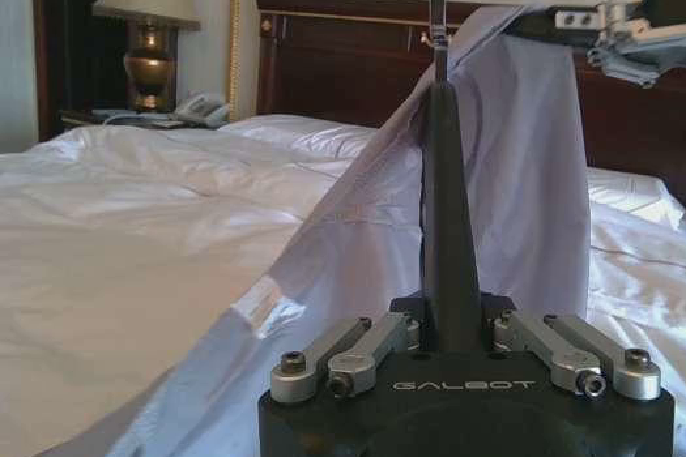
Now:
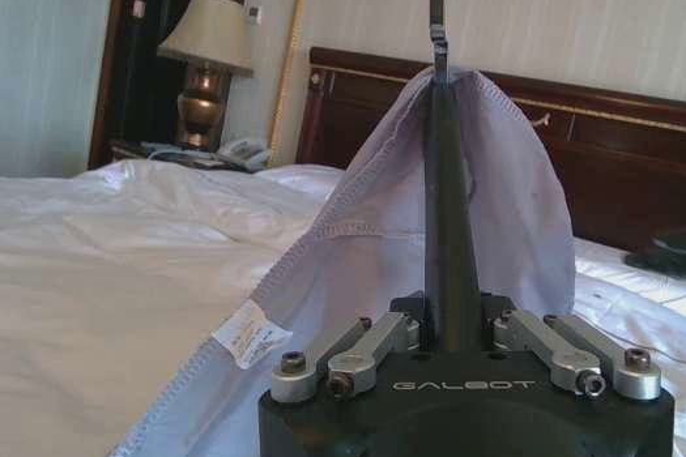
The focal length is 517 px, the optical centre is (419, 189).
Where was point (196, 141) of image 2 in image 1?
[151, 103]
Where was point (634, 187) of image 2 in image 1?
[596, 104]
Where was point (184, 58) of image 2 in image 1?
[124, 15]
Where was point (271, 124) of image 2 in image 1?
[226, 78]
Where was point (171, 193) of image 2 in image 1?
[132, 156]
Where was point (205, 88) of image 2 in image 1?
[152, 46]
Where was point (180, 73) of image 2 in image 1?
[123, 32]
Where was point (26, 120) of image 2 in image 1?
out of view
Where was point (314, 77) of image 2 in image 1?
[264, 24]
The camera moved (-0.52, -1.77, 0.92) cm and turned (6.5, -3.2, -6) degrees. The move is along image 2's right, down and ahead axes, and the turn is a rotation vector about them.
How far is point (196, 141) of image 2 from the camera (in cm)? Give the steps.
Same point in image 1: (151, 103)
Lens distortion: small
With the camera's turn undone = (151, 103) rotated by (-6.5, 3.2, 6) degrees = (197, 139)
Shift in y = 139 - 141 = -2 px, too small to triangulate
Estimated depth: about 250.5 cm
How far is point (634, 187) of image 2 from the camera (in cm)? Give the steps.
Same point in image 1: (596, 104)
Lens distortion: small
With the camera's turn undone = (596, 104) rotated by (-6.5, 3.2, 6) degrees = (632, 183)
Shift in y = 183 - 187 = -4 px, too small to triangulate
Estimated depth: about 176.3 cm
